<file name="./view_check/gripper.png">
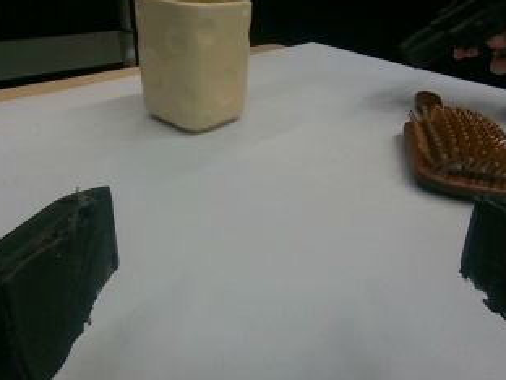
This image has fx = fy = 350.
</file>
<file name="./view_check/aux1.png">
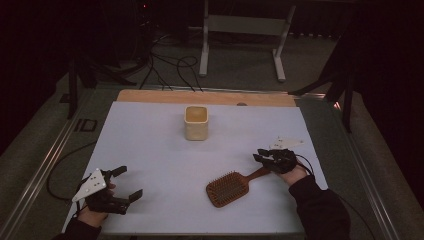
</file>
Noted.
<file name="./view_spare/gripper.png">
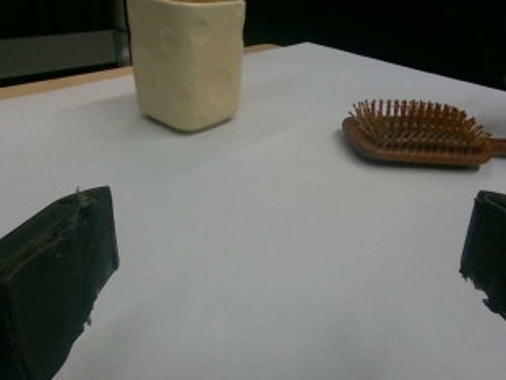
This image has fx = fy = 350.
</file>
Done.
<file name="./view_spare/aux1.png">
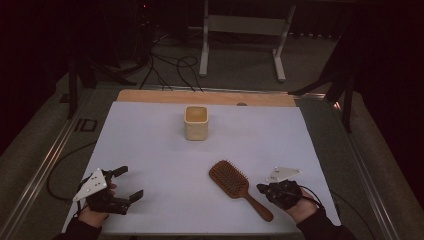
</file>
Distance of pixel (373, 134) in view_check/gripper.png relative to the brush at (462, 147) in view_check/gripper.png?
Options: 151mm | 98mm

98mm

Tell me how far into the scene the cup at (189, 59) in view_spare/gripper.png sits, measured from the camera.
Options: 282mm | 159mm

282mm

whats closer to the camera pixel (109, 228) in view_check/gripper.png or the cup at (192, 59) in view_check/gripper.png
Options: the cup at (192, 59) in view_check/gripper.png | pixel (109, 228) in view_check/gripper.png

pixel (109, 228) in view_check/gripper.png

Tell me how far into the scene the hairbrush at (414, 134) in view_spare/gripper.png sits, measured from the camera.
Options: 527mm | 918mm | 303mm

303mm

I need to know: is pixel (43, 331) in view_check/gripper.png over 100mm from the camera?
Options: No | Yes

No

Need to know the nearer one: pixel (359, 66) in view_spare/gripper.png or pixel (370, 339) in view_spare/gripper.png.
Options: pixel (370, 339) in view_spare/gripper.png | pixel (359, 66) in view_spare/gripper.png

pixel (370, 339) in view_spare/gripper.png

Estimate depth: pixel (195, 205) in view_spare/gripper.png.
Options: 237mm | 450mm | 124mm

237mm

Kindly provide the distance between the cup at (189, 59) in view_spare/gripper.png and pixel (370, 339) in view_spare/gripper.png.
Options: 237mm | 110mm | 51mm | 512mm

237mm

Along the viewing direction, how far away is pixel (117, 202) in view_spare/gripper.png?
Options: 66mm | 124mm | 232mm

232mm

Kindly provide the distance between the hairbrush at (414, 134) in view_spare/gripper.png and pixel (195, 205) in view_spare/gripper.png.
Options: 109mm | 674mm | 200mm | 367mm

200mm

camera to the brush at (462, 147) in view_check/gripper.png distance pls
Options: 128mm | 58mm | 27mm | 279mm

279mm

